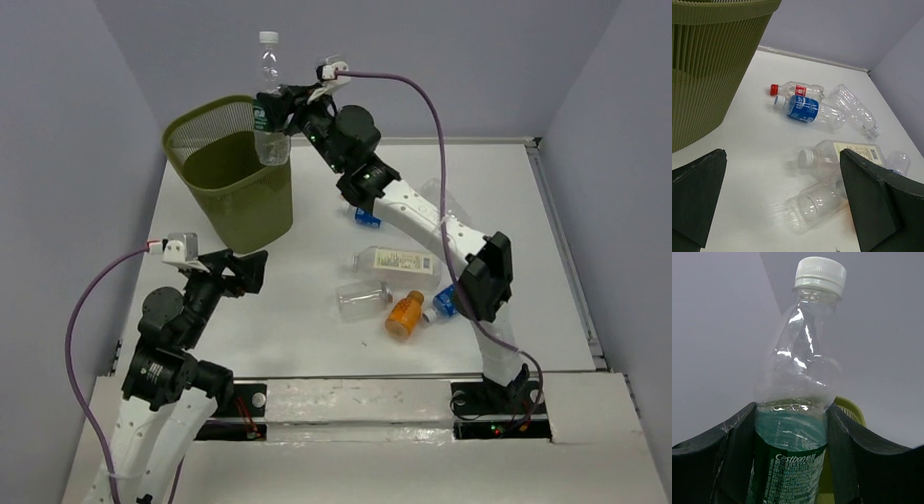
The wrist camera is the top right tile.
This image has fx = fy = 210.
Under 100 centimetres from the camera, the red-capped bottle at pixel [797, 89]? Yes
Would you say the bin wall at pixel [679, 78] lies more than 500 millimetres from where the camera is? No
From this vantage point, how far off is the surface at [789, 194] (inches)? Its depth is about 17.3 inches.
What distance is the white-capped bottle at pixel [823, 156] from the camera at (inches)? Approximately 17.9 inches.
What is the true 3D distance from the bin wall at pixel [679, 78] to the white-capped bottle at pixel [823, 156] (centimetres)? Close to 31.8 centimetres.
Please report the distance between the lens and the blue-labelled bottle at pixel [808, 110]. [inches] About 21.5 inches from the camera.
